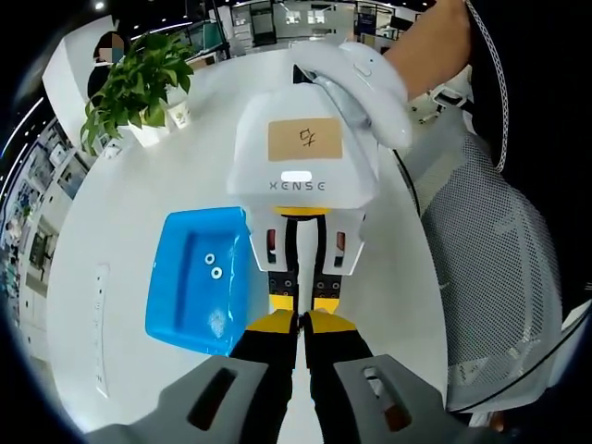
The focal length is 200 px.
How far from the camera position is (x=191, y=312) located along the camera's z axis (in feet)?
0.684

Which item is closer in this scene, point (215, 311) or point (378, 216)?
point (215, 311)

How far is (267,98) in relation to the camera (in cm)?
6.6

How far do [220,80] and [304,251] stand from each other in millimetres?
910

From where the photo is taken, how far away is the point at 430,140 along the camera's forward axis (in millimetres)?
250

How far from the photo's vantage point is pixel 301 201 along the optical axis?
2.67 inches

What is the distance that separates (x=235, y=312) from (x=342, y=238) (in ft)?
0.434

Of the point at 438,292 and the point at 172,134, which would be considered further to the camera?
the point at 172,134

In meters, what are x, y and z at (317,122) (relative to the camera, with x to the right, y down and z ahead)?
(0.006, -0.035, 0.062)

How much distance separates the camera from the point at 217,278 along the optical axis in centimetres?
23.2

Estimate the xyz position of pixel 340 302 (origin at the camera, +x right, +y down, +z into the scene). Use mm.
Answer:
(49, 93, 213)

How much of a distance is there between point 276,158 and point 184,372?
28.0 centimetres

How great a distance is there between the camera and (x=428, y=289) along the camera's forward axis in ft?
0.677

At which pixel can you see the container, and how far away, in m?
(177, 300), 0.214 m

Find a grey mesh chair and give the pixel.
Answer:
[490,278]

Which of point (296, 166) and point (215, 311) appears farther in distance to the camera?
point (215, 311)

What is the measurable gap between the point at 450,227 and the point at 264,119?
300 millimetres

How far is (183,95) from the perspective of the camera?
1.320ft

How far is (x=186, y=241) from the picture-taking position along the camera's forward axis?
259 millimetres
